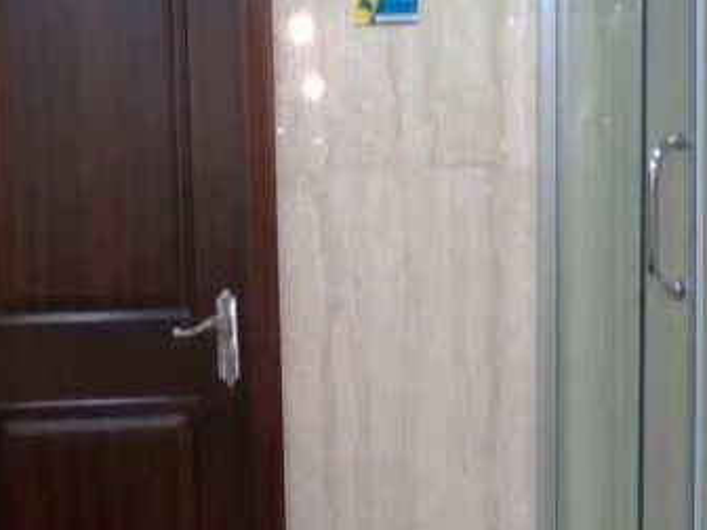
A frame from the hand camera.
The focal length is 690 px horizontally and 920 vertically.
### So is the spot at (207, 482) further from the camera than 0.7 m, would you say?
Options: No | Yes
Yes

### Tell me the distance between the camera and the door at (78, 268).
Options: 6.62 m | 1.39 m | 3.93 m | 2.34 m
1.39 m

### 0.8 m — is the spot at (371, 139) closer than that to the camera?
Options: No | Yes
No

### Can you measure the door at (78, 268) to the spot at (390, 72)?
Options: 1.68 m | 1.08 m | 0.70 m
0.70 m

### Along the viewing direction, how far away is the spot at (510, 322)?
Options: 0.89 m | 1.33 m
1.33 m

